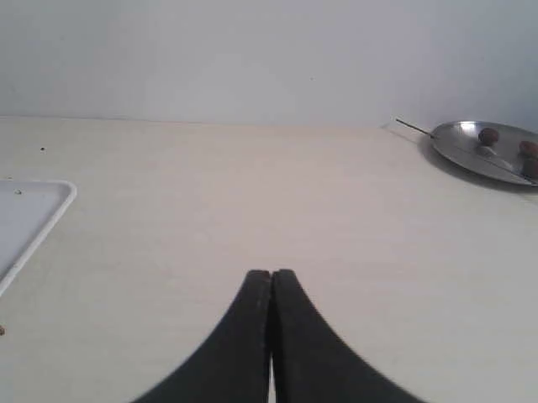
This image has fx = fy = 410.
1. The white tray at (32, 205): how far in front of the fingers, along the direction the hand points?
31.5 cm
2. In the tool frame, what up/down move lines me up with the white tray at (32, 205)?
10.4 cm down
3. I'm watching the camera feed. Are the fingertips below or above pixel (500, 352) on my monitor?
above
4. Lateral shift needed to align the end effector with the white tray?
25.1 cm to the left
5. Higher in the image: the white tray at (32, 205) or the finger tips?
the white tray at (32, 205)
